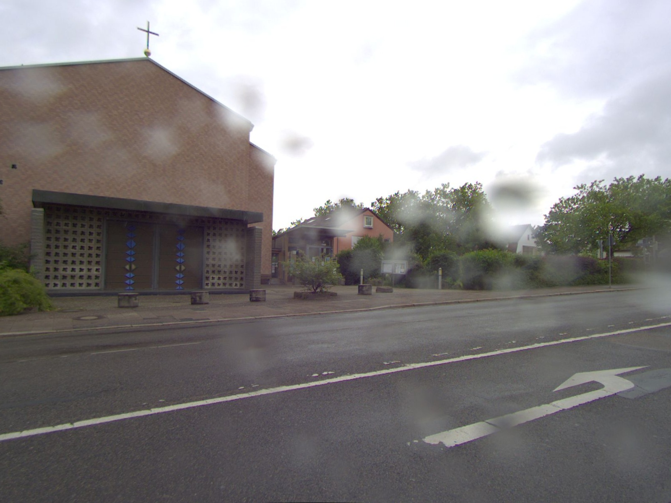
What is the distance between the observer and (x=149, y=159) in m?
22.1

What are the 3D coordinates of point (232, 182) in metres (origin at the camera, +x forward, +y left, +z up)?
(24.85, 6.30, 4.00)

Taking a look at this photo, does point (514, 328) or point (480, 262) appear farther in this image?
point (480, 262)

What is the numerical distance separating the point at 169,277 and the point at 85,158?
7.48 metres

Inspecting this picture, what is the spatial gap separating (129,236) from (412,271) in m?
16.2

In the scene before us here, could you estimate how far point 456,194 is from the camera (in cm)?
6545

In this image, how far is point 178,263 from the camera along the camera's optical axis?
19.5 meters

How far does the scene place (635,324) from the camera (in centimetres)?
928

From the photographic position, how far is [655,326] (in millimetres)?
9186

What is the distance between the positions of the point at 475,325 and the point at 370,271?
21.2m

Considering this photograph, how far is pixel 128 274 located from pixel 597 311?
1781 cm

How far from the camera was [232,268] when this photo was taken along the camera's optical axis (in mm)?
21037

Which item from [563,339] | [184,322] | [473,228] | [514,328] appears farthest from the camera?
[473,228]

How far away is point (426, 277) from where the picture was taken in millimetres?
25662

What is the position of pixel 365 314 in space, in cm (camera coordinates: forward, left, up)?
(1158, -82, -169)

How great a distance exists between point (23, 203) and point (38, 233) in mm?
5040

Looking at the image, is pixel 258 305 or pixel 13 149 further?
pixel 13 149

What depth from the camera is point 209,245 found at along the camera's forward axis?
20335 millimetres

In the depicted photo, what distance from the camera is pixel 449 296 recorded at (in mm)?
16758

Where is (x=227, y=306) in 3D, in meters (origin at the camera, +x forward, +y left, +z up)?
(12.77, 3.38, -1.66)

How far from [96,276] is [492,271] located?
19495 mm

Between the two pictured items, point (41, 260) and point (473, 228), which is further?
point (473, 228)

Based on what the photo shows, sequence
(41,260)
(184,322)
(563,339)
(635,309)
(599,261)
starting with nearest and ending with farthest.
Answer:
1. (563,339)
2. (184,322)
3. (635,309)
4. (41,260)
5. (599,261)
